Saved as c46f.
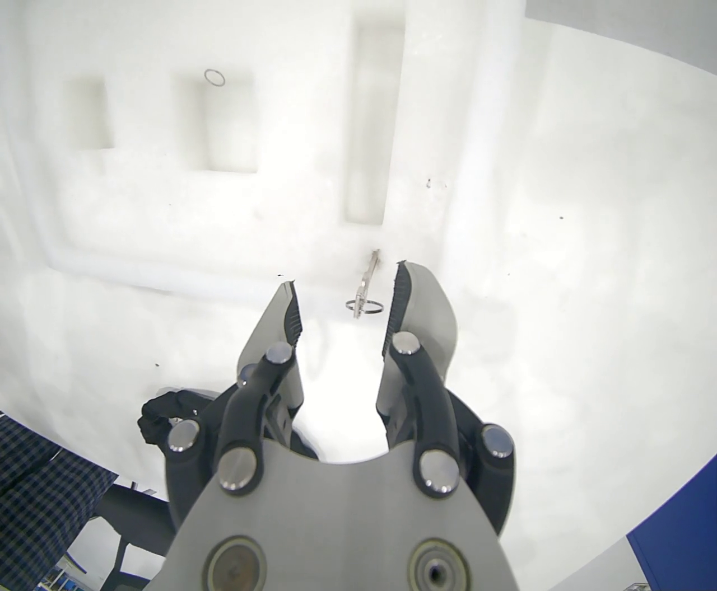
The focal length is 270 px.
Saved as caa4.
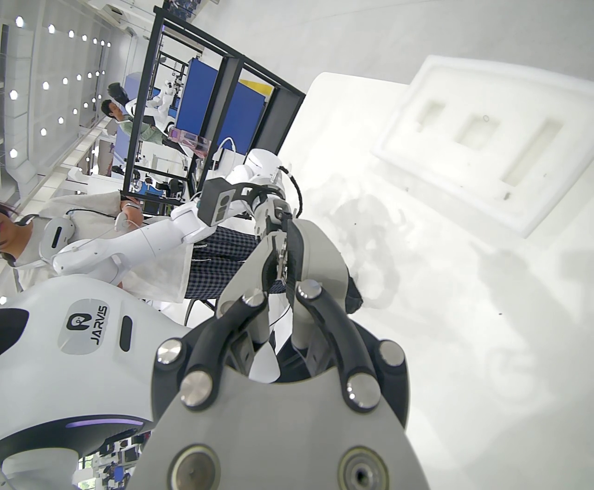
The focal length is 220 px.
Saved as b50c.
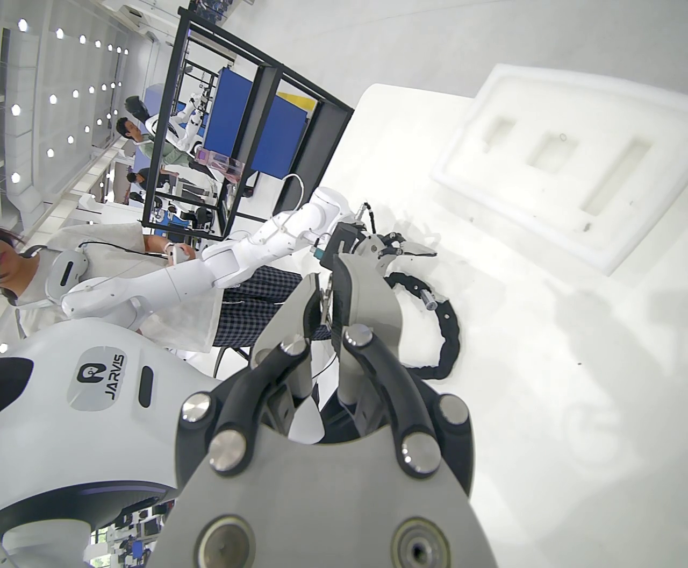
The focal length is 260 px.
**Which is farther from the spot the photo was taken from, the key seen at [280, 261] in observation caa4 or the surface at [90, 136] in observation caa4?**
The surface at [90, 136] in observation caa4 is further.

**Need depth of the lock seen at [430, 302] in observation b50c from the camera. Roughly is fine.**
Around 45 cm.

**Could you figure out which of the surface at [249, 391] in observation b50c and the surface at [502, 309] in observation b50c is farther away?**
the surface at [502, 309] in observation b50c

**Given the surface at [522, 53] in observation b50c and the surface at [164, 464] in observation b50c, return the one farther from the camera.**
My answer is the surface at [522, 53] in observation b50c.

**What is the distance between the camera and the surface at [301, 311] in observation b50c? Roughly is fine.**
Somewhere near 10 cm.

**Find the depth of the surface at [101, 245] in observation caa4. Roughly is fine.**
Close to 51 cm.

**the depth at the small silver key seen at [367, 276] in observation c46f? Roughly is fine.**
16 cm or so.

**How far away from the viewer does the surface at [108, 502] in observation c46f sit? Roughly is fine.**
Approximately 84 cm.

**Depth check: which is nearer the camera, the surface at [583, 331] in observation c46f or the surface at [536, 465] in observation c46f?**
Pretty sure it's the surface at [583, 331] in observation c46f.

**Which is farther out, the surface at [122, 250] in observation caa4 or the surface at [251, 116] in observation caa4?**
My answer is the surface at [251, 116] in observation caa4.

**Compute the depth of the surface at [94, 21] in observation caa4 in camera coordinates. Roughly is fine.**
The camera is 418 cm from the surface at [94, 21] in observation caa4.

